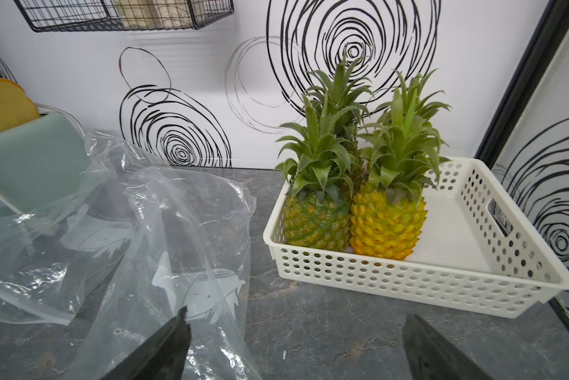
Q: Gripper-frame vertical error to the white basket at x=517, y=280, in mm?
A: Shift 87 mm down.
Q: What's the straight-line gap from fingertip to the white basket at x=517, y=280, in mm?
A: Close to 268 mm.
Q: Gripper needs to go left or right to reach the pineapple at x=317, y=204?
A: Easy: right.
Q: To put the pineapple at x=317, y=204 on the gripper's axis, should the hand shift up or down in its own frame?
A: Move down.
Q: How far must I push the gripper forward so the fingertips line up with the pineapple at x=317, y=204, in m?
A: That'd be 0.176 m.
